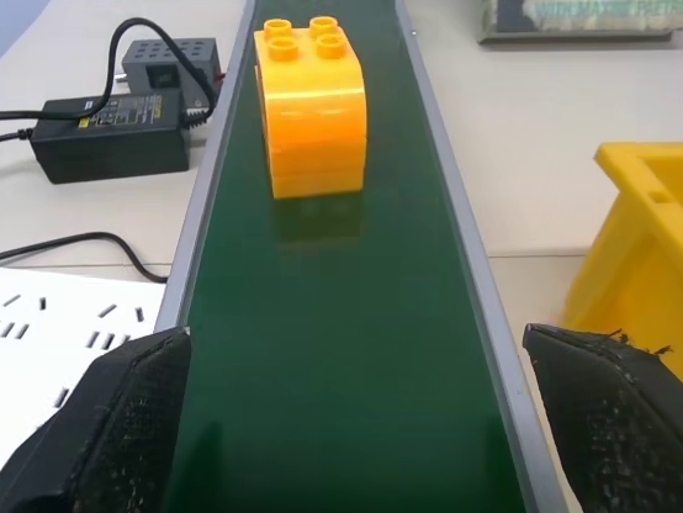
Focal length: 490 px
Question: From the image, estimate how long the block really is. Measure in millimetres.
Answer: 63 mm.

Question: Teleop here, how wide is the block so I can set the jaws, in millimetres?
Answer: 33 mm.

